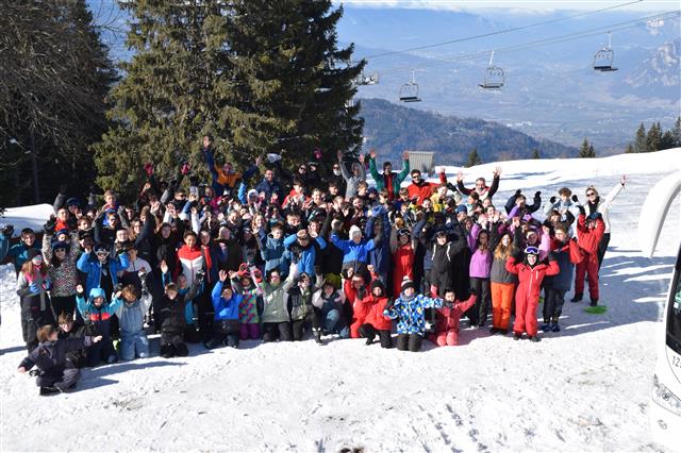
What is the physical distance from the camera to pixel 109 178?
74.7 feet

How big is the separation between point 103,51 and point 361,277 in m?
8.40

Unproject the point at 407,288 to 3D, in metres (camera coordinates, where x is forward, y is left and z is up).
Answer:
(8.33, -0.92, -0.86)

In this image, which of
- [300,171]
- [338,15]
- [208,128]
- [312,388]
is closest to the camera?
[312,388]

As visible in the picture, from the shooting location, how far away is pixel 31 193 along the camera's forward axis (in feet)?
92.1

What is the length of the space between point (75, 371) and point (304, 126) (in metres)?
16.9

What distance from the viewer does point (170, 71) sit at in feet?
71.8

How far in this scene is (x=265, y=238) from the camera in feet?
30.3

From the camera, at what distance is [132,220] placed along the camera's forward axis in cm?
959

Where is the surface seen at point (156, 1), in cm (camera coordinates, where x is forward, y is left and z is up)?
(2161, 656, 804)

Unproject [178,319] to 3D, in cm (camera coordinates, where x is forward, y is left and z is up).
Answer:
(823, 221, -127)

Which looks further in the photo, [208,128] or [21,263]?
[208,128]

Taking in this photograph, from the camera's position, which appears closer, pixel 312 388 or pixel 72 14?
pixel 312 388

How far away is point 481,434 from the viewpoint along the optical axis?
614cm

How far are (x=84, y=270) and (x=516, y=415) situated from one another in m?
5.86

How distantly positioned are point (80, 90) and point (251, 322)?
6.48m

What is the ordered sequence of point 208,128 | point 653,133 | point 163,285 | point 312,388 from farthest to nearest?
1. point 653,133
2. point 208,128
3. point 163,285
4. point 312,388

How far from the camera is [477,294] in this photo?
9.02 m

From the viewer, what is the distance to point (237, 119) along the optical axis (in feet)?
69.3

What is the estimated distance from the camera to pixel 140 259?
8.48m

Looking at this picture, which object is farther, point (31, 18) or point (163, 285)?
point (31, 18)

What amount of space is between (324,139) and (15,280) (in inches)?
565

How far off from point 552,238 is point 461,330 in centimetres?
197
